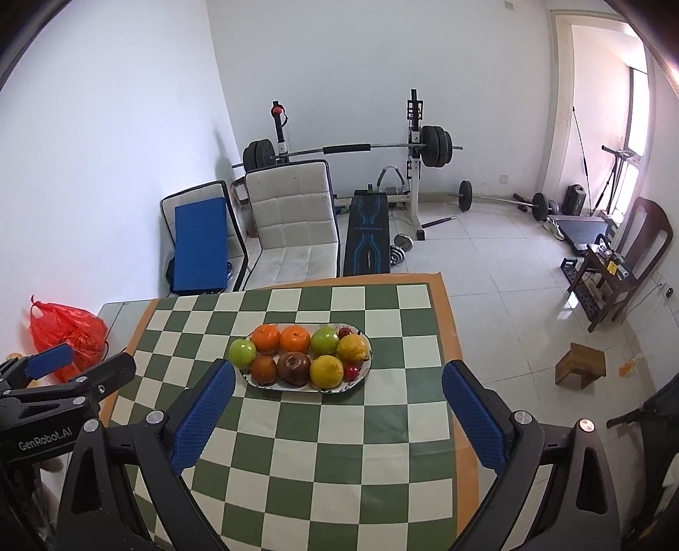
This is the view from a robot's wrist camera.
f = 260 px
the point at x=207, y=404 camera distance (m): 0.08
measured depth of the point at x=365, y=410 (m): 0.44
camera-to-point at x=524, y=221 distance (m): 2.00
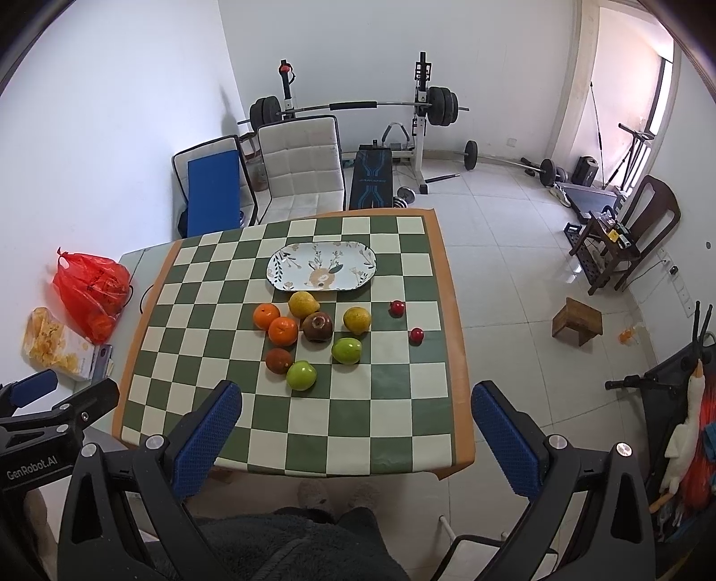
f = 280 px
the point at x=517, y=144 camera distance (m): 2.06
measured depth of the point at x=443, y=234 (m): 1.75
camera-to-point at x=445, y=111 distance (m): 1.52
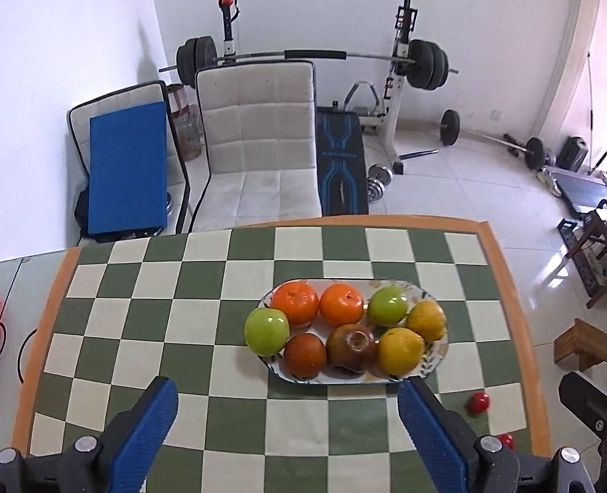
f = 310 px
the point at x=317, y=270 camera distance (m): 0.51
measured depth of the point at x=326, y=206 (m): 1.51
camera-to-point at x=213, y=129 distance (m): 1.04
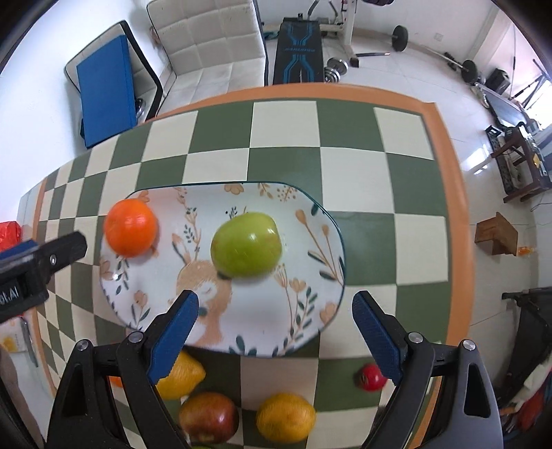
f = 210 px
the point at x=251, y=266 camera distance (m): 0.16
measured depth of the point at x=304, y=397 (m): 0.18
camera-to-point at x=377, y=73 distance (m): 1.07
